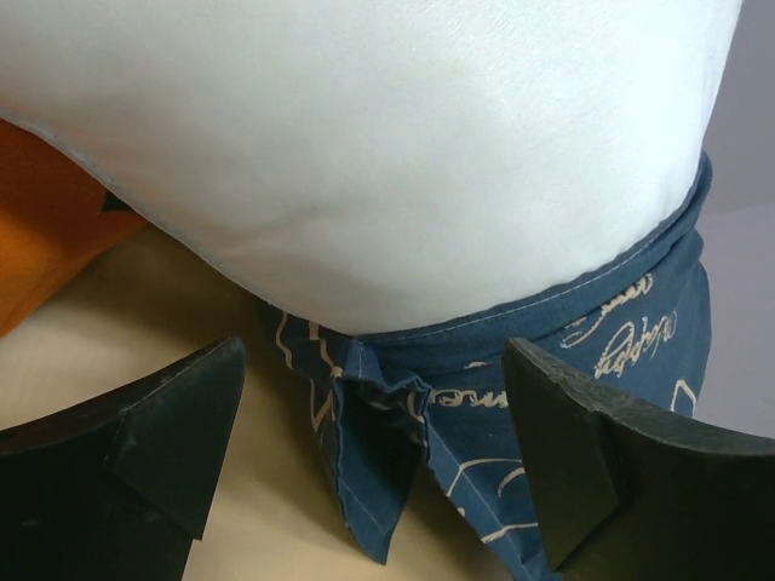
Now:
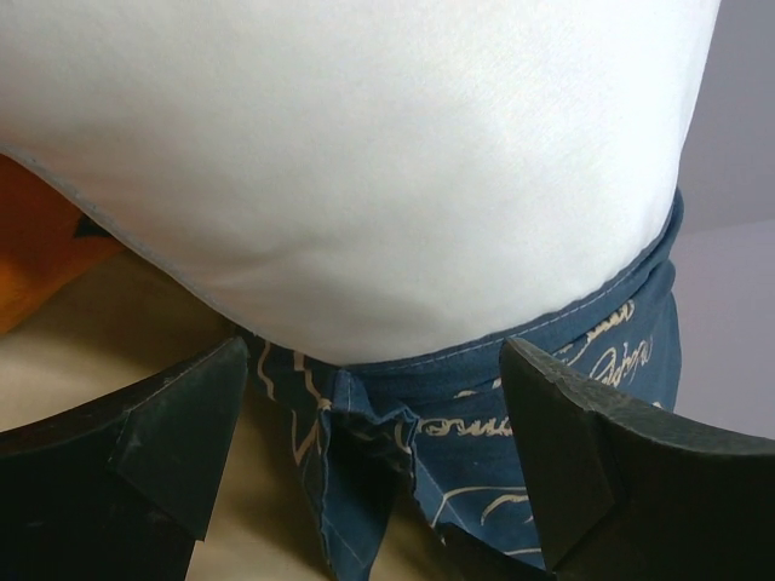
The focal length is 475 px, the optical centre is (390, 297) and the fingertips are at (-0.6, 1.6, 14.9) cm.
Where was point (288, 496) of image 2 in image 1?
[308, 460]
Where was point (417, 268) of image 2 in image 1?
[417, 237]
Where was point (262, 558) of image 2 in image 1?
[282, 517]
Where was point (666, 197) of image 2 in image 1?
[687, 166]
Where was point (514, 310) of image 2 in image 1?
[521, 281]
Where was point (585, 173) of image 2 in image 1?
[592, 140]
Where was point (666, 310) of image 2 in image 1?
[694, 283]
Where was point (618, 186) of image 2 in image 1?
[629, 154]
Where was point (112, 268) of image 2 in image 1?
[139, 241]
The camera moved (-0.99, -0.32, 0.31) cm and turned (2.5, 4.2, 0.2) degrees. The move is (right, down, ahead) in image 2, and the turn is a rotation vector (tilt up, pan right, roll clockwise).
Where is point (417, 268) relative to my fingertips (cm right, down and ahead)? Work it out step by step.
Same point in image 1: (417, 237)
Lens distortion: small
With the camera's turn undone = (417, 237) rotated by (-2.5, -4.2, -0.2) degrees = (382, 258)
Shift in x = 382 − 417 = -35 px
Pixels from centre = 382 − 390 = -8 px
Depth = (focal length × move right − pixels from centre × move ahead) / shift = (475 × (-0.99) − (-8) × 0.31) / (-35) = (-470.25 − (-2.48)) / (-35) = -467.77 / (-35) = 13.4 cm
Right of the camera = (x − centre x) × depth / focal length = (417 − 390) × 13.4 / 475 = 0.8 cm
Down from the camera = (y − centre y) × depth / focal length = (268 − 297) × 13.4 / 475 = -0.8 cm
From the fingertips = (right, down, depth) − fingertips = (0.8, -0.8, 13.4) − (-0.6, 1.6, 14.9) = (1.4, -2.4, -1.5) cm
Between the fingers? no
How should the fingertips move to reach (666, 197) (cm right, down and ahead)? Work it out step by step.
Same point in image 1: (687, 166)
Lens distortion: small
With the camera's turn undone = (687, 166) rotated by (-2.5, -4.2, -0.2) degrees = (637, 192)
Shift in x = 637 − 666 = -29 px
Pixels from centre = 637 − 390 = 247 px
Depth = (focal length × move right − pixels from centre × move ahead) / shift = (475 × (-0.99) − 247 × 0.31) / (-29) = (-470.25 − 76.57) / (-29) = -546.82 / (-29) = 18.9 cm
Right of the camera = (x − centre x) × depth / focal length = (666 − 390) × 18.9 / 475 = 11.0 cm
Down from the camera = (y − centre y) × depth / focal length = (197 − 297) × 18.9 / 475 = -4.0 cm
From the fingertips = (right, down, depth) − fingertips = (11.0, -4.0, 18.9) − (-0.6, 1.6, 14.9) = (11.6, -5.6, 4.0) cm
Between the fingers? no
